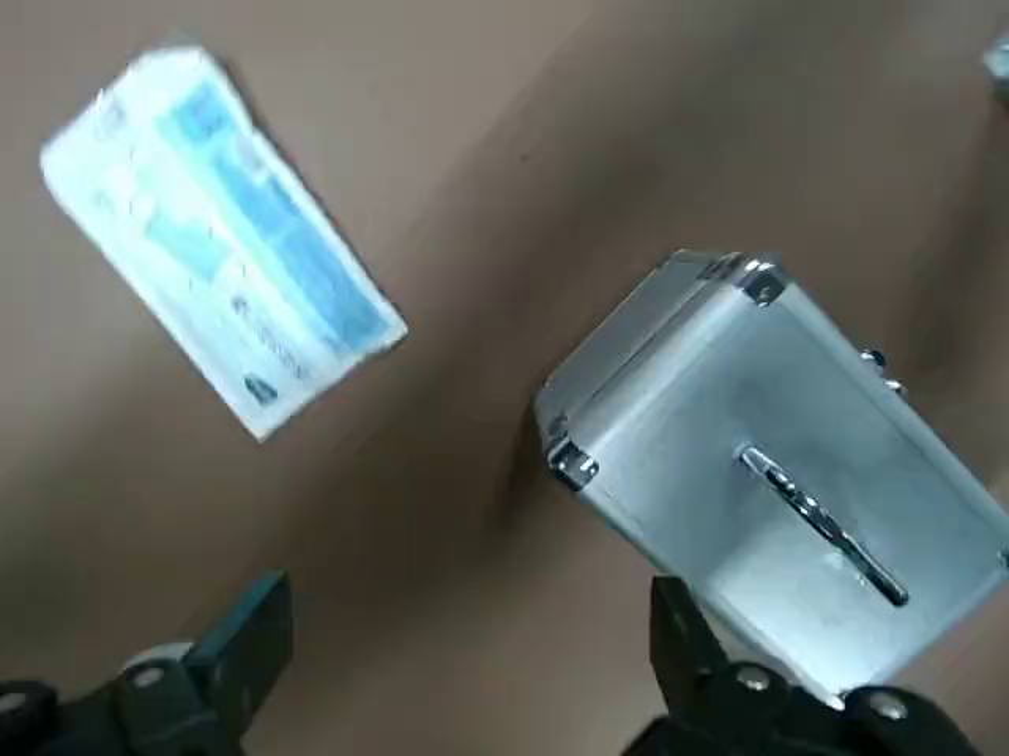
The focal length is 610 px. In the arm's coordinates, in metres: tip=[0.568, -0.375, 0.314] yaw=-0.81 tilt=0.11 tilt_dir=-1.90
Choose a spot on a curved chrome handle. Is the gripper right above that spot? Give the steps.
Curved chrome handle: pixel (759, 463)
Going straight down, the gripper lands at: (481, 360)
Gap right in the image ~ 0.145 m
Gap up in the image ~ -0.028 m
Image right, in the arm's axes = (cos(yaw), sin(yaw)) = (cos(-0.81), sin(-0.81)) = (0.689, -0.724)
Image up, in the arm's axes = (-sin(yaw), cos(yaw)) = (0.724, 0.689)
Move = gap right * image right + gap up * image up = 0.145 * (0.689, -0.724) + (-0.028) * (0.724, 0.689) = (0.080, -0.124) m
Goal = tip + move = (0.568, -0.375) + (0.080, -0.124) = (0.648, -0.499) m
Distance to move = sqrt(0.080**2 + (-0.124)**2) = 0.148 m
Lined up (within 0.02 m)? 0.148 >= 0.02, so no
